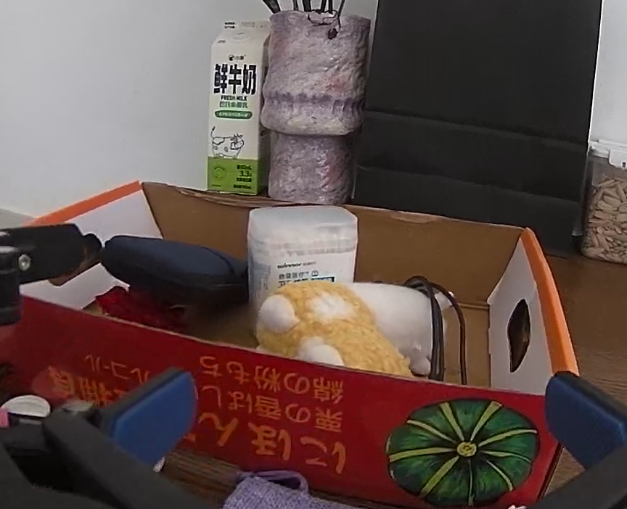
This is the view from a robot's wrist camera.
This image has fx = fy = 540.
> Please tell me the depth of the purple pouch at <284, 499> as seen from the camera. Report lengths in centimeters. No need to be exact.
21 centimeters
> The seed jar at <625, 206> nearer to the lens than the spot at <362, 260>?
No
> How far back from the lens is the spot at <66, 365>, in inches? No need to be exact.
10 inches
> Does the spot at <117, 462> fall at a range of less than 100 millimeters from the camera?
Yes
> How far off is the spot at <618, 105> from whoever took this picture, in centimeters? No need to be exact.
58 centimeters
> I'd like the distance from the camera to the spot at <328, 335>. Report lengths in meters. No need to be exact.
0.26 meters
